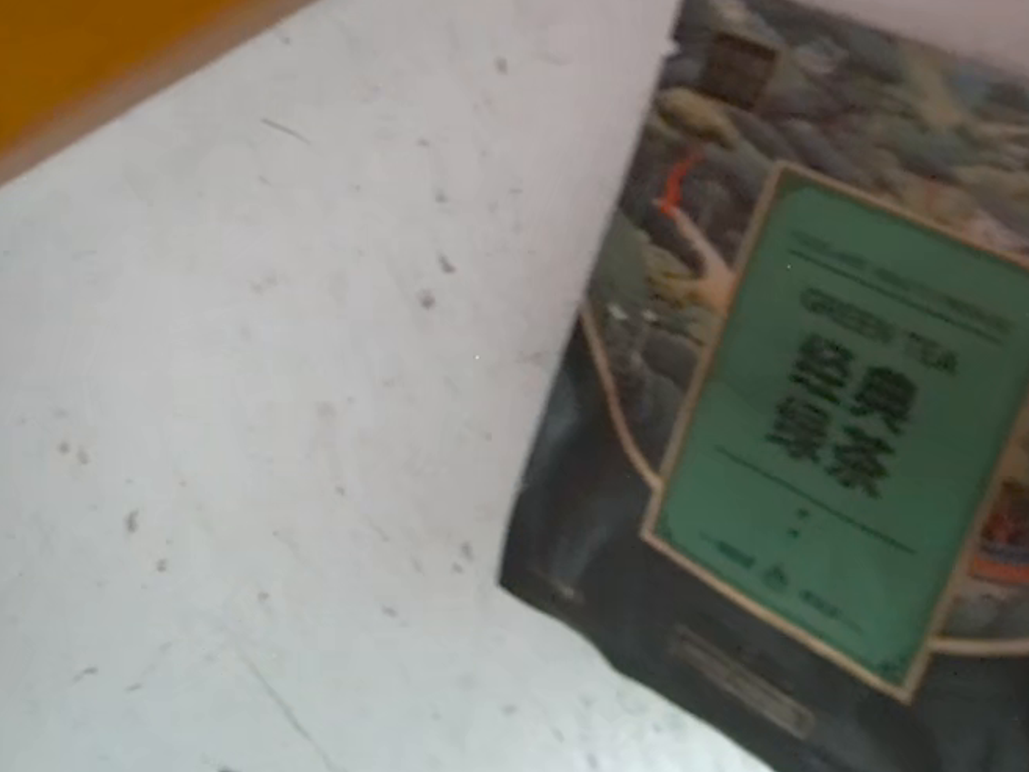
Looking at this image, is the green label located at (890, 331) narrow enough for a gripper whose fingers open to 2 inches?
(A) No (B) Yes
B
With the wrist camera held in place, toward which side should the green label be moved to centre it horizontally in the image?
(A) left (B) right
A
